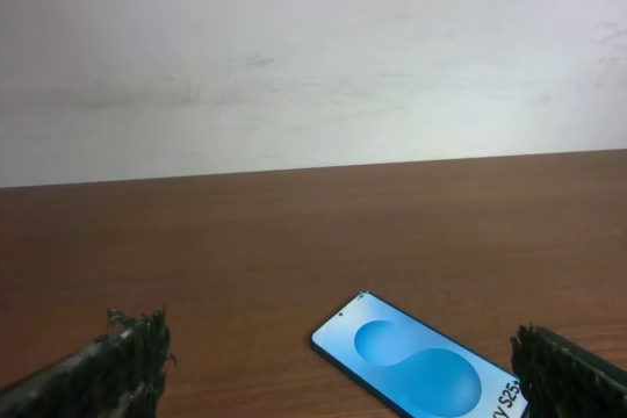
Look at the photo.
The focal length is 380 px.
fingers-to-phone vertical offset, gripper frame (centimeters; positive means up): -15.9
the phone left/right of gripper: right
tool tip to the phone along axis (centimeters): 12.3
